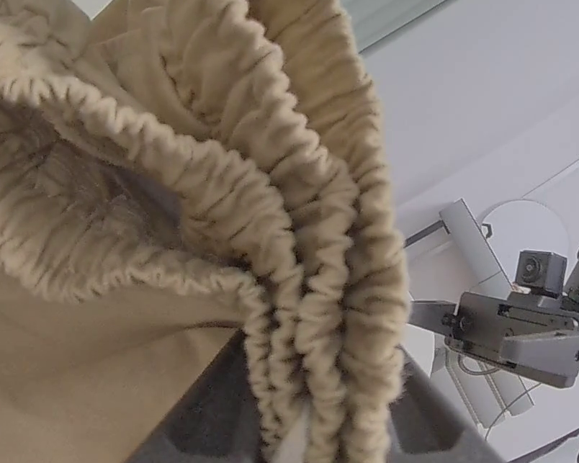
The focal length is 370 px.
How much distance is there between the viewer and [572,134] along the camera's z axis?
216.8 centimetres

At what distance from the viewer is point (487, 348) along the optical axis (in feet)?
0.904

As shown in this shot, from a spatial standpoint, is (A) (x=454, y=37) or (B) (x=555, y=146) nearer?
(A) (x=454, y=37)

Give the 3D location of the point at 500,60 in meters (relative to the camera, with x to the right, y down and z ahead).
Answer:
(1.188, -0.887, 1.735)

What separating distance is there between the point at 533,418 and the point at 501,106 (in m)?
2.079

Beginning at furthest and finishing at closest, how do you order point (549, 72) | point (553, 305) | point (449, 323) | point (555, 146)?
point (555, 146), point (549, 72), point (449, 323), point (553, 305)

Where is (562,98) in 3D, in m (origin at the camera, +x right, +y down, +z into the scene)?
(1.748, -0.742, 1.921)

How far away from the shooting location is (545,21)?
1605mm

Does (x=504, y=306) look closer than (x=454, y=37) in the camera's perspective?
Yes

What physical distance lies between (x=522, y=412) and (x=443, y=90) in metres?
2.007

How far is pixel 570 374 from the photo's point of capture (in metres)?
0.195

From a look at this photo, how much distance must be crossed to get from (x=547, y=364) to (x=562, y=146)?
274.4 cm

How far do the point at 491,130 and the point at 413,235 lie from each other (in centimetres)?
88.9

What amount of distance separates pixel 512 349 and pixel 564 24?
2313 millimetres

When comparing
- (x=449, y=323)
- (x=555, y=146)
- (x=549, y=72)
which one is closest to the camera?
(x=449, y=323)

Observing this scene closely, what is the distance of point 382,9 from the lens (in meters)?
1.679

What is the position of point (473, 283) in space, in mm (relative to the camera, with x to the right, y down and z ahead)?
(1227, 398, 2433)

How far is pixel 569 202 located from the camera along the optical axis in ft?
7.276

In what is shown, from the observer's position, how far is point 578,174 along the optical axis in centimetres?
217.9

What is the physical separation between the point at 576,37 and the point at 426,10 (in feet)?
2.971

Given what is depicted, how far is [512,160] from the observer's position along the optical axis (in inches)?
92.26

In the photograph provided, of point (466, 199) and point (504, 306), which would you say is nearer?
point (504, 306)

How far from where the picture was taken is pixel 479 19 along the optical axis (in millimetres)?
1735
